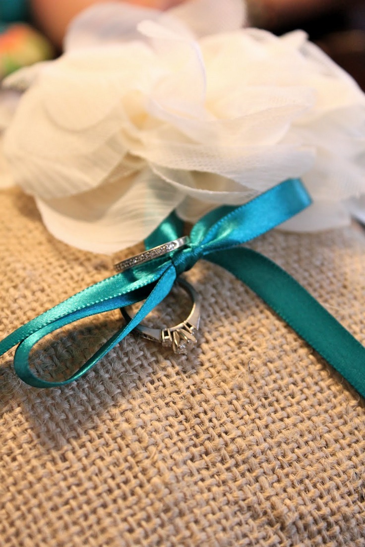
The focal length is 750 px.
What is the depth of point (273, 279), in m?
0.200
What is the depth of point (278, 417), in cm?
18.1
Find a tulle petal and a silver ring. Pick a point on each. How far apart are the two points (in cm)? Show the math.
Tulle petal: pixel (111, 213), depth ≈ 20.5 cm
Silver ring: pixel (178, 331), depth ≈ 18.4 cm
Difference in the image plane ≈ 3.6 cm
Depth difference = 20.5 − 18.4 = 2.1 cm
Straight-line distance = √(difference in the image plane² + depth difference²) = √(3.6² + 2.1²) = 4.2 cm
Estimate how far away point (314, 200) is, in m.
0.217
